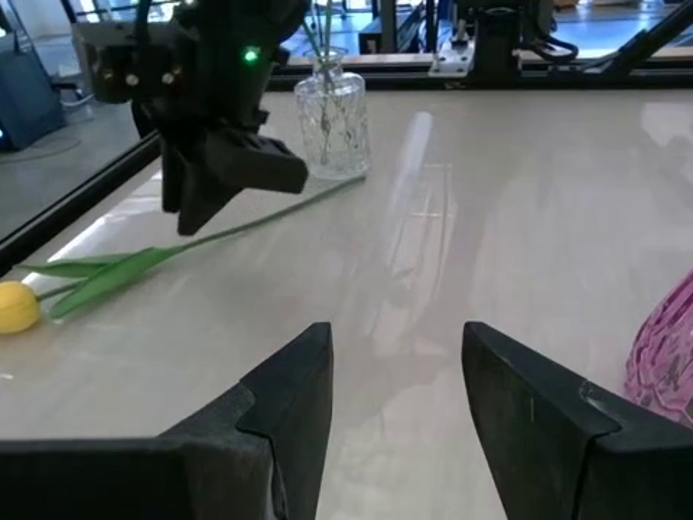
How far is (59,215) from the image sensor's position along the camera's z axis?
43.7 centimetres

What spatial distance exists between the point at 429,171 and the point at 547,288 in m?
0.19

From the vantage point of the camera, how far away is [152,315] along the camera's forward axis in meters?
0.33

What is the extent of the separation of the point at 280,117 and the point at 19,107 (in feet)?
11.88

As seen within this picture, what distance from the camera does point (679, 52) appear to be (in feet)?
2.00

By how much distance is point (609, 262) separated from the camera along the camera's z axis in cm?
32.1

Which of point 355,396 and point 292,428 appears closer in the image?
point 292,428

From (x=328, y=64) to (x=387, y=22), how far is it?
1.73 metres

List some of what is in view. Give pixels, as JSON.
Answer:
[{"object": "small clear glass vase", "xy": [329, 123]}]

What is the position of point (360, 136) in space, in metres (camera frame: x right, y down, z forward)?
(0.013, -0.115, 0.436)

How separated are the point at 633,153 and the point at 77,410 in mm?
501

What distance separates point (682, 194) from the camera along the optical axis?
38.0 cm

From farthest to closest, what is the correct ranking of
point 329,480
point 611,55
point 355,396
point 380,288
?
point 611,55
point 380,288
point 355,396
point 329,480

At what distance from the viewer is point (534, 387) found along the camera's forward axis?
72 millimetres

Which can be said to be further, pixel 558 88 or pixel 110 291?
pixel 558 88

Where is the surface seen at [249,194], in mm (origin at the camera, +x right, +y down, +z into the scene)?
(-94, -63, 452)

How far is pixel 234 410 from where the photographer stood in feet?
0.22

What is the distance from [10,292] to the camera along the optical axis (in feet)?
1.04
